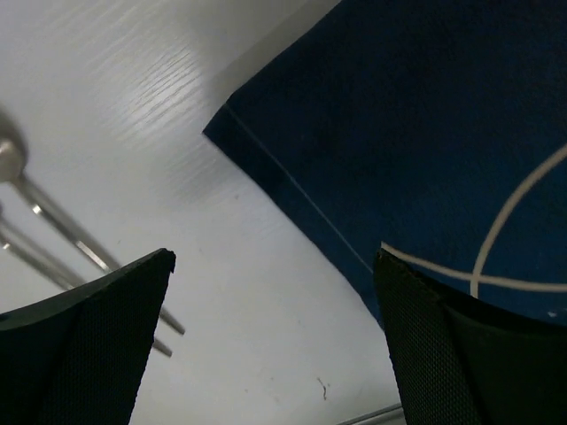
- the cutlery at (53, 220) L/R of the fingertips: Left.
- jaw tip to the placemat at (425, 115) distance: 11.0 centimeters.
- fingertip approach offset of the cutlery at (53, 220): 5.8 centimeters.
